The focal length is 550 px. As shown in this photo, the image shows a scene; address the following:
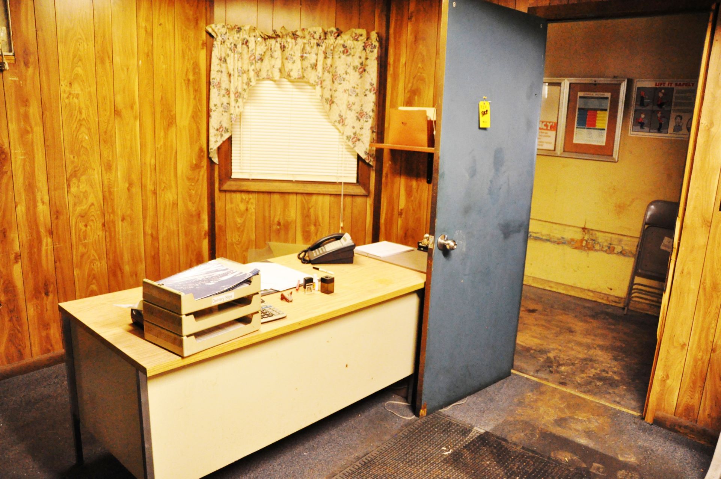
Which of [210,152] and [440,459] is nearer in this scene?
[440,459]

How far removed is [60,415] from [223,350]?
4.71 ft

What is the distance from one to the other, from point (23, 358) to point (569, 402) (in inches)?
127

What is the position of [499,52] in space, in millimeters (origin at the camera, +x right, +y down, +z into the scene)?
(703, -946, 2777)

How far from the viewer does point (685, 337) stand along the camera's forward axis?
2818 millimetres

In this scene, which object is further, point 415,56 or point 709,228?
point 415,56

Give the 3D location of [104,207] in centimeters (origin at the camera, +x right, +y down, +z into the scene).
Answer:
(-160, -20, 341)

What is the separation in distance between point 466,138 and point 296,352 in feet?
4.37

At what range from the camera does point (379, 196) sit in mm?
4043

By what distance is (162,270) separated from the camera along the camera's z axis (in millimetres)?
3771

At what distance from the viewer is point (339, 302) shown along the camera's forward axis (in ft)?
8.13

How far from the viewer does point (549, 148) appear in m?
5.09

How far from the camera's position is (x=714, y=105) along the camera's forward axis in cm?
262

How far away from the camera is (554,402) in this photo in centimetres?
318

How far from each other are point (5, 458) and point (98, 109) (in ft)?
6.40

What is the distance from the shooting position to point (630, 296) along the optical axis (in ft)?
15.5

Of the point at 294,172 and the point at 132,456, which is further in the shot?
the point at 294,172

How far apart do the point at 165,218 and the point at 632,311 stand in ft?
12.8

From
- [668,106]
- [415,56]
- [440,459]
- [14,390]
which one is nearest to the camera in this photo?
[440,459]

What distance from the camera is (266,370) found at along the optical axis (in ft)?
7.36

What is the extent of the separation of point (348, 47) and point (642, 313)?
10.9 feet

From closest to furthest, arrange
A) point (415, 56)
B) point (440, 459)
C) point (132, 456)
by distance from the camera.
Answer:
point (132, 456)
point (440, 459)
point (415, 56)

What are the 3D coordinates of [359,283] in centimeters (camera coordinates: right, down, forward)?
(0, 22, 276)
